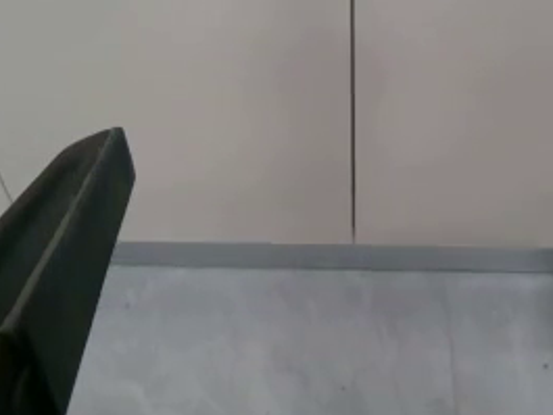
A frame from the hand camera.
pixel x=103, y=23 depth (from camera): 0.681m
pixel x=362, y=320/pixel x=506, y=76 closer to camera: pixel x=506, y=76
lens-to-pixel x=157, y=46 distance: 0.693m
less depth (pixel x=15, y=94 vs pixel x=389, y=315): pixel x=15, y=94
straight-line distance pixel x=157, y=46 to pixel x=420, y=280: 0.524m
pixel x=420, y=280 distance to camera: 0.999m
